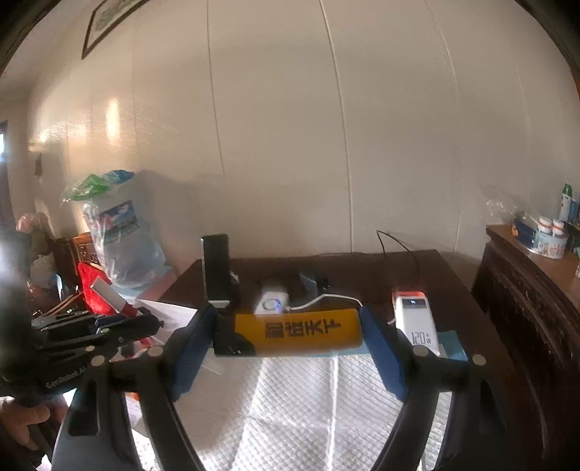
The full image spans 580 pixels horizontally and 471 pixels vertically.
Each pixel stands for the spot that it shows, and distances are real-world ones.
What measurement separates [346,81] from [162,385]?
70.6 centimetres

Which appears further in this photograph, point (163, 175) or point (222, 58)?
point (163, 175)

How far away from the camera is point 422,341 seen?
28.2cm

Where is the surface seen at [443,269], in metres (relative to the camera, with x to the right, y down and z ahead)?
(0.426, 0.090, 0.512)

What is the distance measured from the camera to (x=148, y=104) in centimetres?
63.4

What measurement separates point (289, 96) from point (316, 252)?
0.50 meters

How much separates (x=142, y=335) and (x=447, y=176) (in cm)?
78.0

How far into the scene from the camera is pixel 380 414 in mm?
216

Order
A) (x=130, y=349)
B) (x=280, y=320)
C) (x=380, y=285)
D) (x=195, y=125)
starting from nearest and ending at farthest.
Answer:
(x=280, y=320), (x=130, y=349), (x=380, y=285), (x=195, y=125)

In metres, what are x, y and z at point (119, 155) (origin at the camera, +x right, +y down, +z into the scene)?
(-0.756, -0.369, 0.739)

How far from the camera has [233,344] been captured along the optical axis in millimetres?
96

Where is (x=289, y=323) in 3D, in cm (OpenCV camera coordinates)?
(0.0, 4.4, 10.5)

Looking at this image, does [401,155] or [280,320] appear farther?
[401,155]

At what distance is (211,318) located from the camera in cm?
9.8

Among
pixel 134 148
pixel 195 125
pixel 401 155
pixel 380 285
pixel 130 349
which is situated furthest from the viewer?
pixel 134 148

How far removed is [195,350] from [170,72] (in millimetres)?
916

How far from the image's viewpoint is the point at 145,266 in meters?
0.71

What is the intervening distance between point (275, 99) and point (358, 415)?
75.2 centimetres

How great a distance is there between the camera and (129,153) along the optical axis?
72.8 cm

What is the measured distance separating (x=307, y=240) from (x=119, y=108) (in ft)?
3.30

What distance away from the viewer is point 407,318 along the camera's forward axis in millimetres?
338

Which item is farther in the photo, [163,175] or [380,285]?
[163,175]

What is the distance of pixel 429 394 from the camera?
0.04m
